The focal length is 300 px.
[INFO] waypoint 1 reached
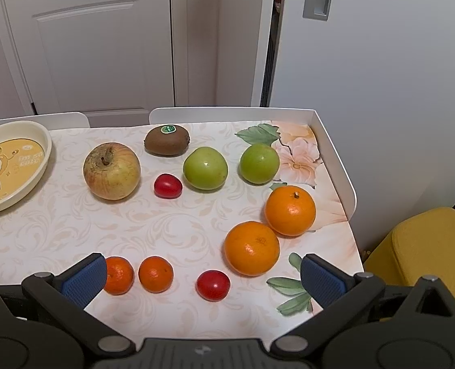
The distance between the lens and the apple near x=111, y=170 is 332 millimeters.
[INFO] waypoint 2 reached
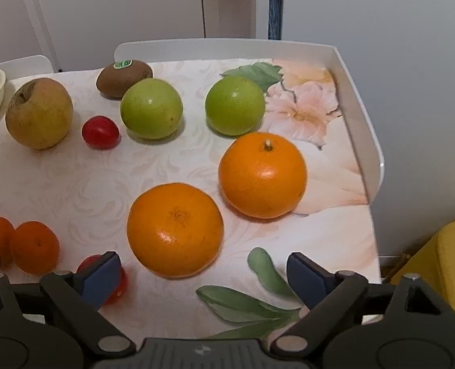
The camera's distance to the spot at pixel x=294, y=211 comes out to 214 millimeters.
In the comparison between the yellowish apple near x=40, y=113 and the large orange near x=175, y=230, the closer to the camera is the large orange.
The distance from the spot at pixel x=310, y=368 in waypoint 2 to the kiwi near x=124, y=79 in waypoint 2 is 307 millimeters.
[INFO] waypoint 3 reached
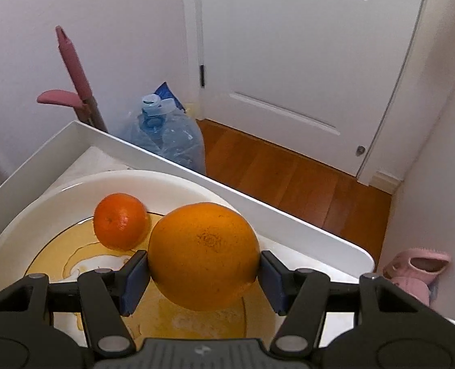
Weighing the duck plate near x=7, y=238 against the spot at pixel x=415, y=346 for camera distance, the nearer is the spot at pixel x=415, y=346.
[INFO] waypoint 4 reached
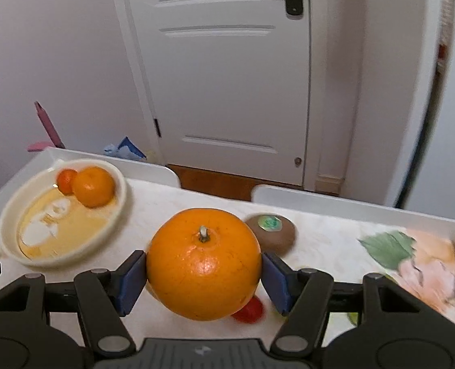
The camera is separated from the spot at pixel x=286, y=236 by 304 millimeters.
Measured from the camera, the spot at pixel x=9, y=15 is 653 millimeters away.
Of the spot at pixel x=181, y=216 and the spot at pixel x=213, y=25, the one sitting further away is the spot at pixel x=213, y=25.
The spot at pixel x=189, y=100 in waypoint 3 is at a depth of 1342 millimeters.
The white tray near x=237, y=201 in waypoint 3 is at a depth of 200 millimeters.
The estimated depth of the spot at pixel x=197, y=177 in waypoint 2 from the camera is 238 millimeters.
